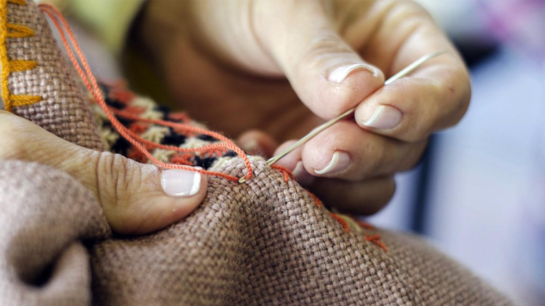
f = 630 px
Which is at a greater distance from the camera, the looped orange thread seen at (x=131, y=116) or the point at (x=88, y=5)? the point at (x=88, y=5)
How far would I have to move to get from the looped orange thread seen at (x=131, y=116) to the metal needle seen at (x=348, y=111) in a straight line? Use millimetres. 53 mm
What's the camera depth reading for the metal needle seen at (x=348, y=111)? Use millimetres. 153 mm
